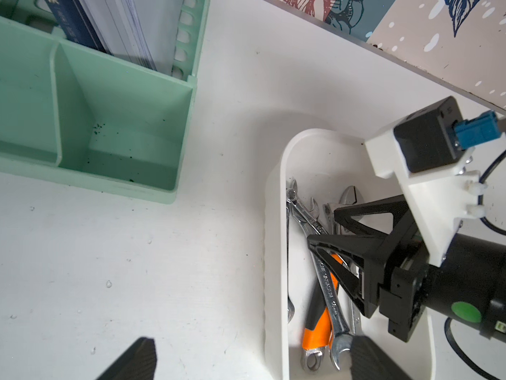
<question>Vertical misalignment, gripper frame, to the white storage box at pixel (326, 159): how much and which way (cm)? Roughly is fine.</question>
<answer>Up by 1 cm</answer>
<question>Is the gripper more to the left than the white storage box is?
1. Yes 2. No</question>
<answer>1.</answer>
<question>Quick check: fingertips to the white storage box, along the approach axis, how far?
1. 98 cm 2. 10 cm 3. 46 cm 4. 22 cm</question>
<answer>4.</answer>
